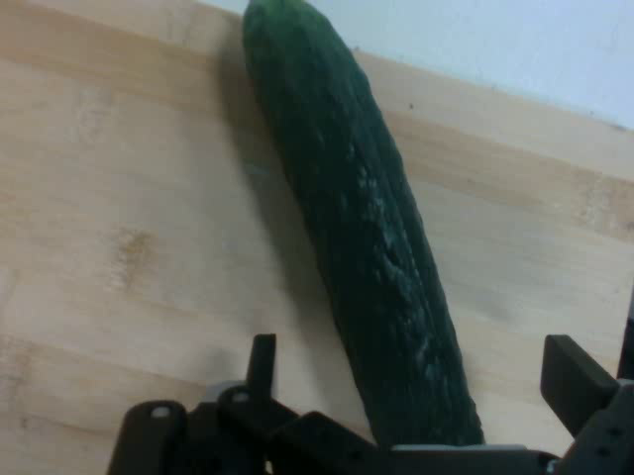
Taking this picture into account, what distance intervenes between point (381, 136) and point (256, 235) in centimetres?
6.1

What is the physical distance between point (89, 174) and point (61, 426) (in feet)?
0.29

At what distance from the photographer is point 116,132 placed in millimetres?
222

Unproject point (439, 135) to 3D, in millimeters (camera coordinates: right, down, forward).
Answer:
(48, -40, 235)

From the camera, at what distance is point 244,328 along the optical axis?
220 mm

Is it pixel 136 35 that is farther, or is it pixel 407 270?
pixel 136 35

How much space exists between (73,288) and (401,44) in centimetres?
15.5

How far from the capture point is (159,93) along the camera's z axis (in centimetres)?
22.5

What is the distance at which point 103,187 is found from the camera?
0.22 m

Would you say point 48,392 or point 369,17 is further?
point 369,17

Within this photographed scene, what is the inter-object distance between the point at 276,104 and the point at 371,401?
4.15 inches

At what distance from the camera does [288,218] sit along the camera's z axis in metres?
0.23

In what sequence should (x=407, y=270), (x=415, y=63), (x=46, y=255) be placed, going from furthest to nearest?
(x=415, y=63) → (x=46, y=255) → (x=407, y=270)

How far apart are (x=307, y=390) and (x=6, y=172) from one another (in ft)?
0.44

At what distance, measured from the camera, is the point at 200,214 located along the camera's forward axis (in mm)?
222

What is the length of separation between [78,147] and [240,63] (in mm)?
67

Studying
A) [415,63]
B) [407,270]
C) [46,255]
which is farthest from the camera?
[415,63]

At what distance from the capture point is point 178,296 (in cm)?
21.9

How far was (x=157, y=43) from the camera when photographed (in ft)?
0.74

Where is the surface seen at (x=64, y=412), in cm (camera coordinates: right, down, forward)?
(-8.8, 6.1, 21.1)

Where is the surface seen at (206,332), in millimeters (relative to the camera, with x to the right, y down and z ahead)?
(-40, 35, 219)

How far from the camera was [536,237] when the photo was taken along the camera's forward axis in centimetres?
23.6

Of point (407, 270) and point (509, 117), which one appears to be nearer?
point (407, 270)
